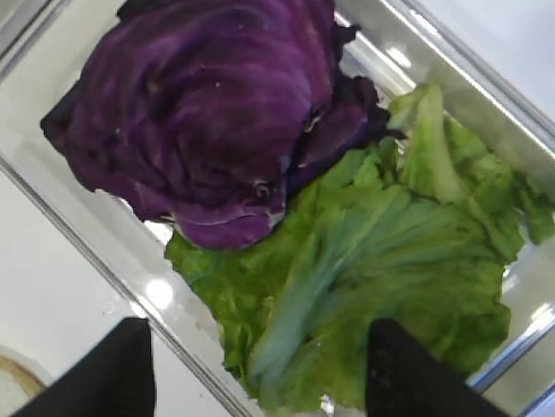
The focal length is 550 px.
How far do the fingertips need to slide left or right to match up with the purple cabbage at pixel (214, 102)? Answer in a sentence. The left-right offset of the purple cabbage at pixel (214, 102) with respect to the end effector is 1.6 cm to the left.
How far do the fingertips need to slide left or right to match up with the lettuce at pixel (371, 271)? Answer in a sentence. The left-right offset of the lettuce at pixel (371, 271) with respect to the end effector is 4.0 cm to the right.
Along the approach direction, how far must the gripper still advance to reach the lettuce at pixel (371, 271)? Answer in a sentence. Projected onto the approach axis, the distance from the fingertips to the lettuce at pixel (371, 271) comes to 7.3 cm.
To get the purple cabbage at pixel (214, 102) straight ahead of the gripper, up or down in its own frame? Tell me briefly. Move the gripper up.
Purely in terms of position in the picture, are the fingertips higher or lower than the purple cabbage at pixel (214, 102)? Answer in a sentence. In the picture, the fingertips appear lower than the purple cabbage at pixel (214, 102).
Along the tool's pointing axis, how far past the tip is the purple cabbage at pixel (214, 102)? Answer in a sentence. The approach-axis offset between the TCP and the purple cabbage at pixel (214, 102) is 9.5 cm.
